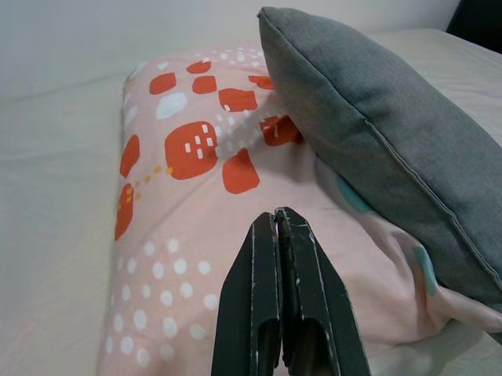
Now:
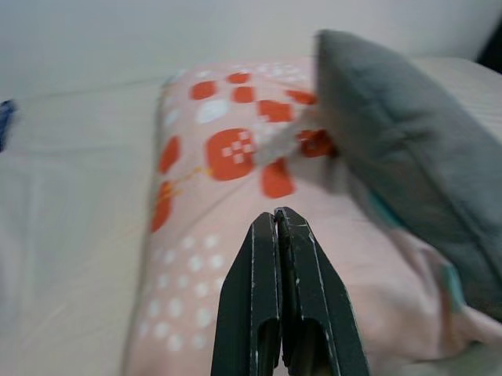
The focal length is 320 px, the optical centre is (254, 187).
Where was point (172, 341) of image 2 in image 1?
[140, 355]
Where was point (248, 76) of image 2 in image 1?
[208, 64]
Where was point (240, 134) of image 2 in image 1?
[201, 127]
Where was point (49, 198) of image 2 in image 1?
[12, 211]
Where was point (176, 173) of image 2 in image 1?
[138, 175]
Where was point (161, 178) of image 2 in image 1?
[123, 182]
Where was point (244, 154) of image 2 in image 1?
[205, 149]
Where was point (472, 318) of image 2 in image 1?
[446, 298]
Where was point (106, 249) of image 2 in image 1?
[75, 259]
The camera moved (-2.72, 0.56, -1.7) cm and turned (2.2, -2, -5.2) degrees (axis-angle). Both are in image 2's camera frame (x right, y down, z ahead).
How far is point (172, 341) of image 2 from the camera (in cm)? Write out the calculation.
Match in image 1: (140, 355)
Lens distortion: small
Corrected for the turn = (140, 355) rotated by (-2.2, 2, 5.2) degrees = (135, 358)
Disparity in x = 135 - 172 = -37 px
Pixels from centre = 135 - 254 = -119 px
Depth = (focal length * move right - pixels from centre * move ahead) / disparity = (320 * (-2.72) - (-119) * (-1.7)) / (-37) = (-870.4 - 202.3) / (-37) = -1072.7 / (-37) = 29.0 cm
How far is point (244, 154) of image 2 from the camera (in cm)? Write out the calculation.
Match in image 1: (205, 149)
Lens distortion: small
Corrected for the turn = (205, 149) rotated by (-2.2, 2, 5.2) degrees = (220, 158)
Disparity in x = 220 - 244 = -24 px
Pixels from centre = 220 - 254 = -34 px
Depth = (focal length * move right - pixels from centre * move ahead) / disparity = (320 * (-2.72) - (-34) * (-1.7)) / (-24) = (-870.4 - 57.8) / (-24) = -928.2 / (-24) = 38.7 cm
